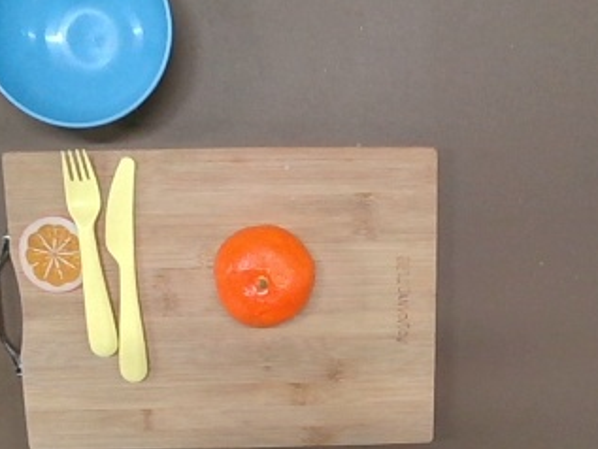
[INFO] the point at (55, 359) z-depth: 57.8 cm
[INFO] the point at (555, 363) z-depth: 59.0 cm
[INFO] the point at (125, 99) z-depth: 54.4 cm
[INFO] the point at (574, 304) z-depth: 58.7 cm
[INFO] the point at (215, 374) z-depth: 57.9 cm
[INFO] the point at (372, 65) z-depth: 57.6 cm
